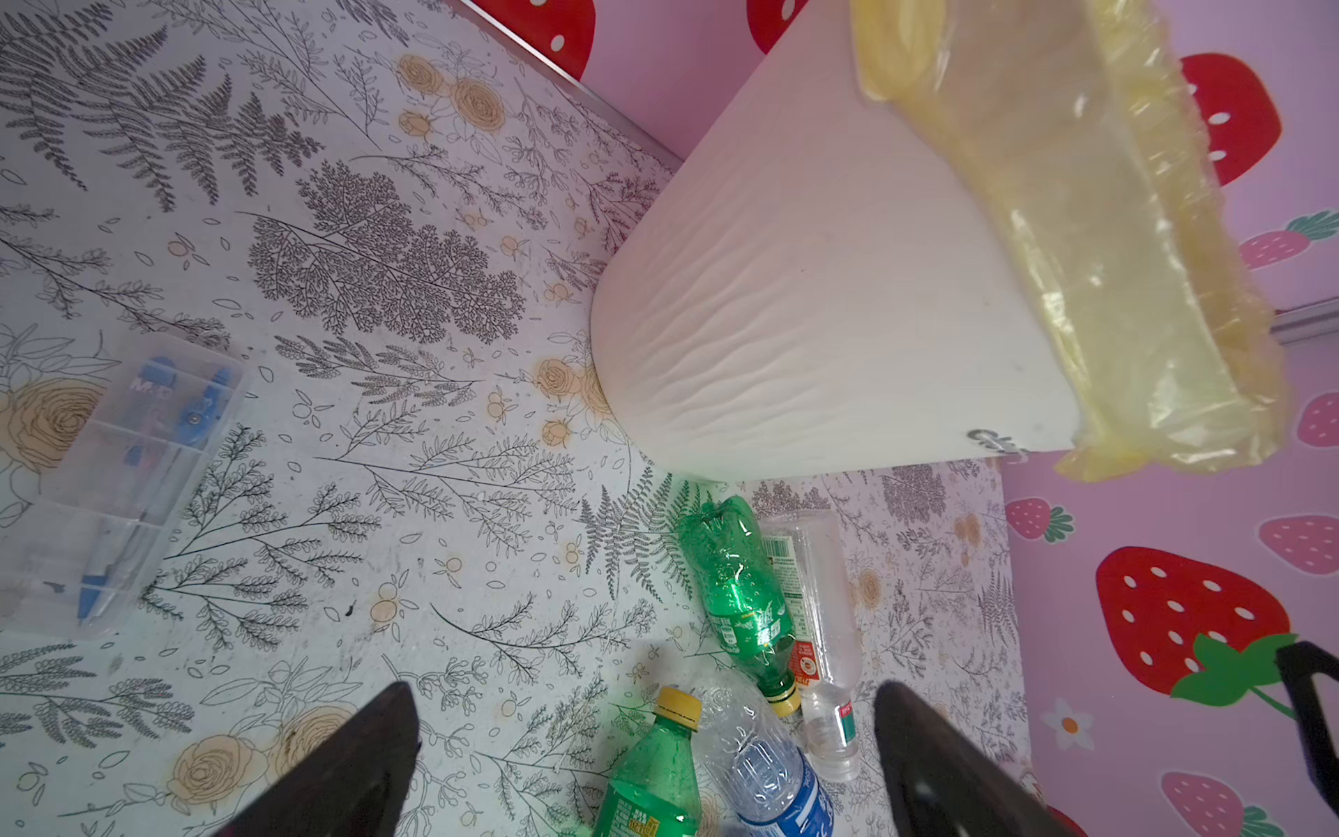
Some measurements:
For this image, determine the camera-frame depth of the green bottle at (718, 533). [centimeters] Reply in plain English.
35.1 cm from the camera.
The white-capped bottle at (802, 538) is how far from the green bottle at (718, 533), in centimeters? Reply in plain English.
They're about 7.8 cm apart.
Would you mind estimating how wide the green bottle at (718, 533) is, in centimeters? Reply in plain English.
Roughly 5.7 cm.
